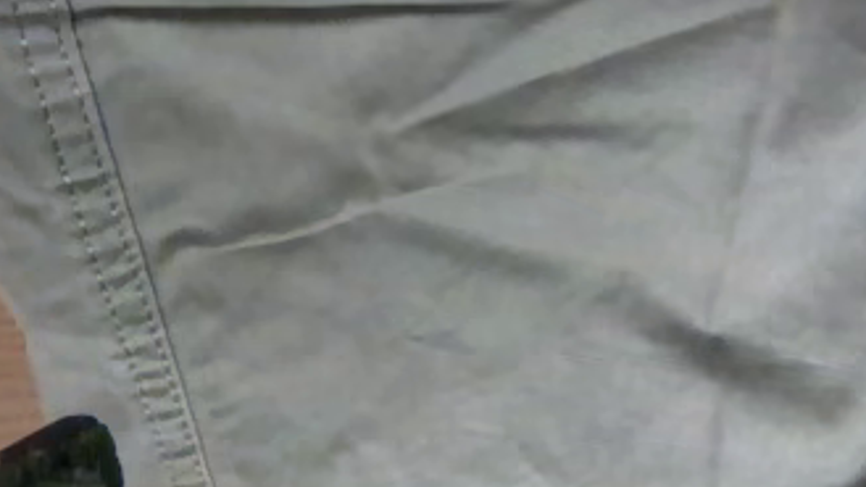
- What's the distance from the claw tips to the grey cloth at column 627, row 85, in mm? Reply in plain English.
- Measured at the fingertips, my distance to the grey cloth is 104 mm.
